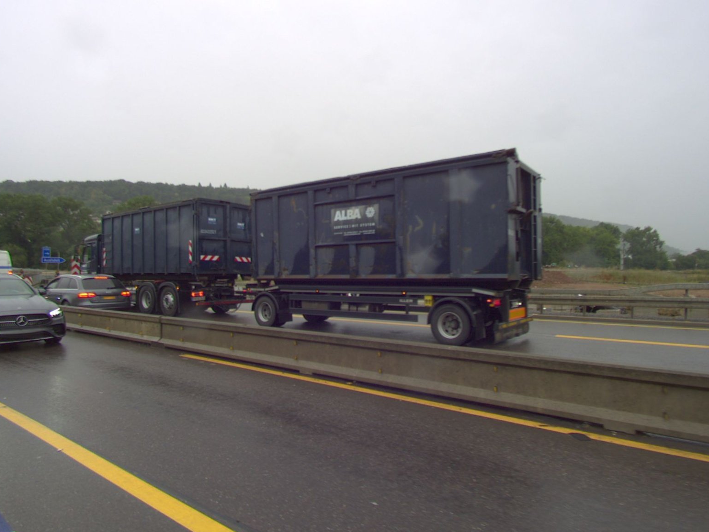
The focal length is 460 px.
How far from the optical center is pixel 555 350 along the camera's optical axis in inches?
330

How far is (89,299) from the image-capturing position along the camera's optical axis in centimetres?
1252

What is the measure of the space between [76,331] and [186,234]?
4.47 meters

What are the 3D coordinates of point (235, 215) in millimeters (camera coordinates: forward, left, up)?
(14525, 3815, 1558)

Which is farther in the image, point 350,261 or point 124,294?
point 124,294

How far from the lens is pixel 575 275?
26.4 feet

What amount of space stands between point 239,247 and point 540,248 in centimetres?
947

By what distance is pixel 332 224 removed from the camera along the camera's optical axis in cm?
1100

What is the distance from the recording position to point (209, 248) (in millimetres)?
13950

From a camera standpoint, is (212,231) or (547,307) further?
(212,231)

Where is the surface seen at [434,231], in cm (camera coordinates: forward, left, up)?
(940, -161, 68)

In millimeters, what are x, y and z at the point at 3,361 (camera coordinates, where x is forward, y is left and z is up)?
(7429, 5907, -1550)

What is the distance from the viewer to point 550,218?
27.3 feet

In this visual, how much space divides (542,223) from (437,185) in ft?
7.19

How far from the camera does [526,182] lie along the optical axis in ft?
27.6

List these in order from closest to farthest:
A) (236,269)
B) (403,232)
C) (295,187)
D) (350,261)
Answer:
(403,232) < (350,261) < (295,187) < (236,269)

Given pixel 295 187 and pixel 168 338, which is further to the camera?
pixel 295 187

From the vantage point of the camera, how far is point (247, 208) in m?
15.0

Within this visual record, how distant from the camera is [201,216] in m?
14.1

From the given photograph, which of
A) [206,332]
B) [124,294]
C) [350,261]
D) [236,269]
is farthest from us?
[236,269]

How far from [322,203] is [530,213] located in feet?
15.8

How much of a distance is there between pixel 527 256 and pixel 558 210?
1034mm

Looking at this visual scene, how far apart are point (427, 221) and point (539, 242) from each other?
7.44ft
